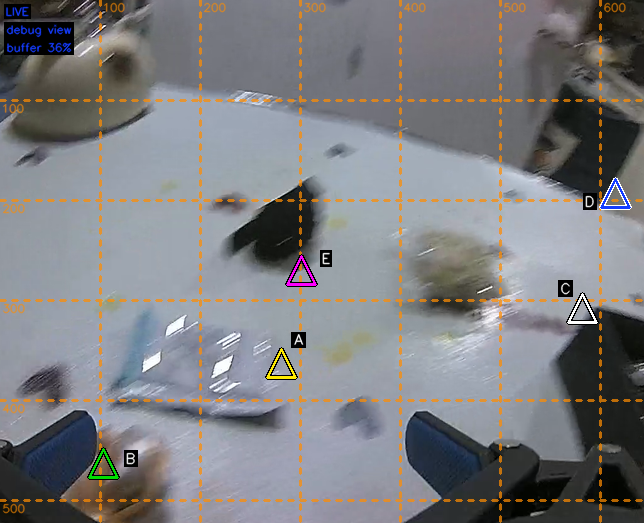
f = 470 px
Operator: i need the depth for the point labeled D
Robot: approximately 2187 millimeters
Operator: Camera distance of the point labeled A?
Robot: approximately 299 millimeters
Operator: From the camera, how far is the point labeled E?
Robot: approximately 377 millimeters
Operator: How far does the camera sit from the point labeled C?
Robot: approximately 459 millimeters
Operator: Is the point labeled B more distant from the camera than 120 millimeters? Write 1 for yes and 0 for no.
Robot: 1
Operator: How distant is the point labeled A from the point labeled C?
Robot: approximately 354 millimeters
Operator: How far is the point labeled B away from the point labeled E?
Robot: approximately 230 millimeters
